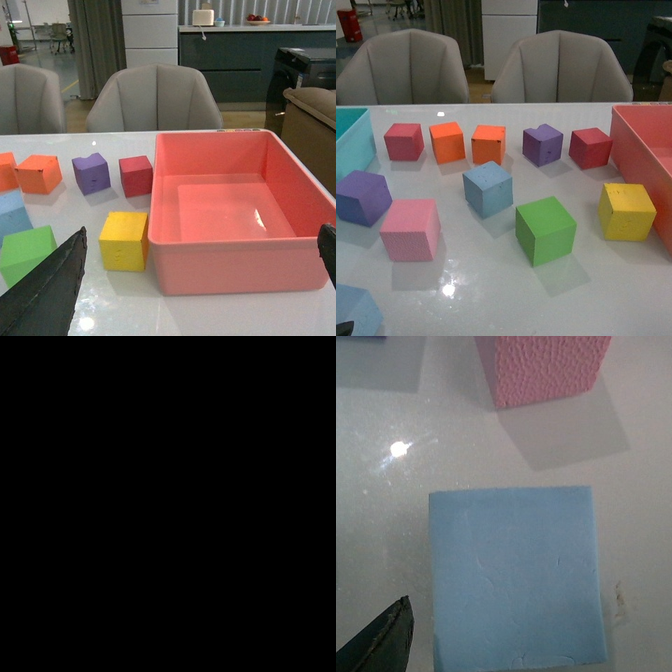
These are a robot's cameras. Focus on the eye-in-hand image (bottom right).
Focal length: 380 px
How much reach is still needed along the approach axis to get level with the block at pixel (516, 576), in centimeters?
1.9 cm

Give me the side offset to the block at pixel (516, 576), measured from the fingertips. (in centimeters)
left: 1.0 cm

